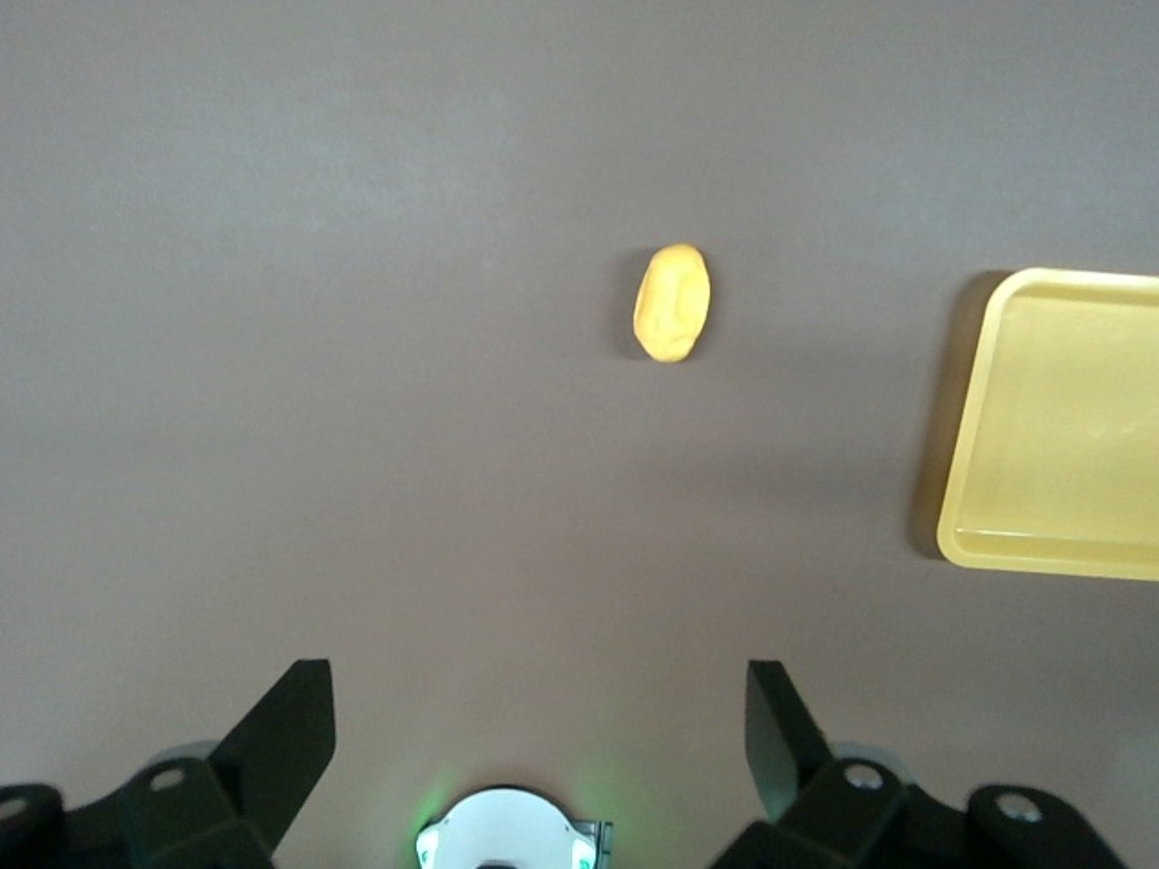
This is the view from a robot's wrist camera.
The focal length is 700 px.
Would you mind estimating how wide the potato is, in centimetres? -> Around 5.8 cm, I'd say.
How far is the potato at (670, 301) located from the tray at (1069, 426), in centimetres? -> approx 37.3 cm
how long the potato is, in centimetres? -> Estimated 9.2 cm.
